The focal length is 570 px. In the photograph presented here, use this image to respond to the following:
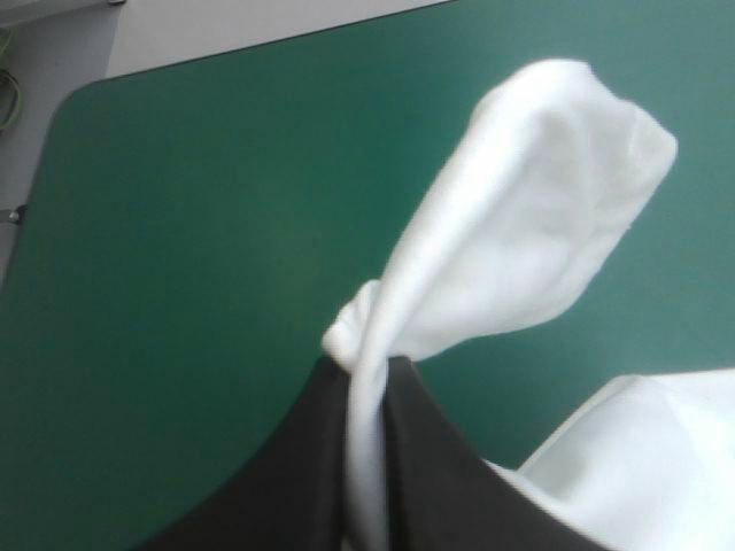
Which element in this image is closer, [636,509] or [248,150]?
[636,509]

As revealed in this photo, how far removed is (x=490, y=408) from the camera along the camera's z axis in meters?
0.257

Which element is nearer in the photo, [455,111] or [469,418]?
[469,418]

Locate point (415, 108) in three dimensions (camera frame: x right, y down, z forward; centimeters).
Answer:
(3.2, -8.5, 34.9)

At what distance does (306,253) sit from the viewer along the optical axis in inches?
12.72

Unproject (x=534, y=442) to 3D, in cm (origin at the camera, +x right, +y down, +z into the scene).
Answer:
(7.4, 8.4, 24.6)

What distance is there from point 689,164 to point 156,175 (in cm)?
31.7

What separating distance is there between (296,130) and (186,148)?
3.16 inches

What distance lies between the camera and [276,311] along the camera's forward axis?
31.1 cm

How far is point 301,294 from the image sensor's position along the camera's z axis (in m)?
0.311

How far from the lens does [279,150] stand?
36.4 cm

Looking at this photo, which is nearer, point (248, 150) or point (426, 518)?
point (426, 518)

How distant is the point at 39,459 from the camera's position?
309mm

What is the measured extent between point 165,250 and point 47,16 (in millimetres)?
2051

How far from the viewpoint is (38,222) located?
1.298 feet

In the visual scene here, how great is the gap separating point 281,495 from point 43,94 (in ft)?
6.756

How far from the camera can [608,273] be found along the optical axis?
0.270m
